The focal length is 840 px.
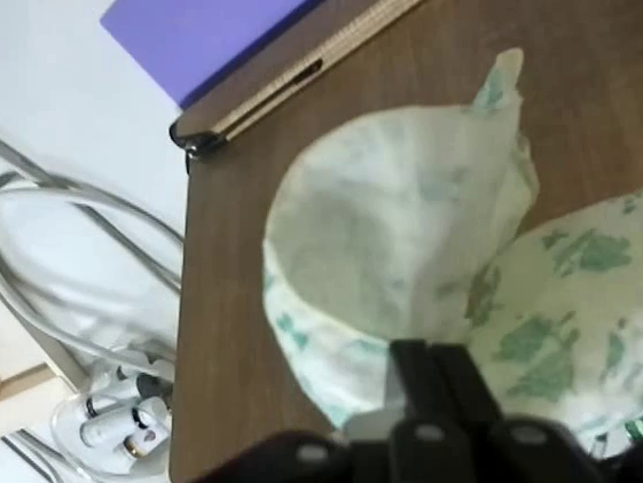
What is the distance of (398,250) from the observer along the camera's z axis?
0.177m

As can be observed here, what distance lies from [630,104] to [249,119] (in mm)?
248

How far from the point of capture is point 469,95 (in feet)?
1.324

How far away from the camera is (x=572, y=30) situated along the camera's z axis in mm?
379

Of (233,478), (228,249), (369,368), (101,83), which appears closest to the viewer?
(233,478)

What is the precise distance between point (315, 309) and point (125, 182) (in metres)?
0.481

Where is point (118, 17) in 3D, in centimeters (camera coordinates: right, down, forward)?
(-13.3, -14.5, 55.4)

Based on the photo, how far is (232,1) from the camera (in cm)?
53.2

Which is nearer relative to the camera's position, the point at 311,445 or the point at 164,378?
the point at 311,445

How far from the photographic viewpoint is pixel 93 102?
59.3 centimetres

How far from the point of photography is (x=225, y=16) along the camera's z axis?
539 millimetres

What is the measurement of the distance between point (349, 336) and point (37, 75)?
1.593 feet

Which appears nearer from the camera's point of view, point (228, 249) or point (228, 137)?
point (228, 249)

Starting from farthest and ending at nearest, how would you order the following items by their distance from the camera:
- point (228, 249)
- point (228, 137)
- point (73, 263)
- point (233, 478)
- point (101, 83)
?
point (73, 263) > point (101, 83) > point (228, 137) > point (228, 249) > point (233, 478)

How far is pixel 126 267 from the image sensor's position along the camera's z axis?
0.671m

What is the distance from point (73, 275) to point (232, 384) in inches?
12.36

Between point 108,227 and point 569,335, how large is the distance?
0.521 m

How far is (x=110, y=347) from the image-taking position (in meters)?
0.722

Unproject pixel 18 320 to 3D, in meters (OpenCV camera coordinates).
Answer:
(-0.259, 0.068, 0.705)

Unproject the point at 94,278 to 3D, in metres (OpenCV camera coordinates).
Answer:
(-0.187, 0.030, 0.683)

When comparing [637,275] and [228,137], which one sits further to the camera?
[228,137]

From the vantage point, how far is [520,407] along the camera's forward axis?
0.176m

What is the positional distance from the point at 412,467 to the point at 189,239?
1.354ft
